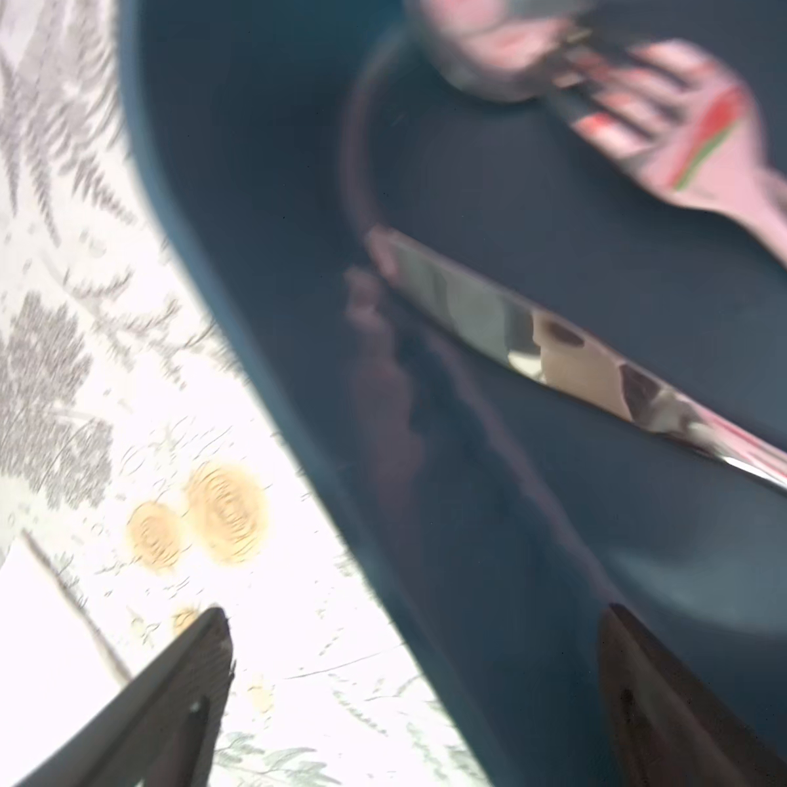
After turning the image a quarter turn clockwise, would the spoon near (486, 48) sit below or above the knife near (607, 381)? above
Starting at the fork near (743, 204) in the picture, which direction, left or right, leads horizontally to the spoon near (486, 48)? left
Sweeping across the image from its left edge, which of the fork near (743, 204) or the knife near (607, 381) would the gripper draw level with first? the knife
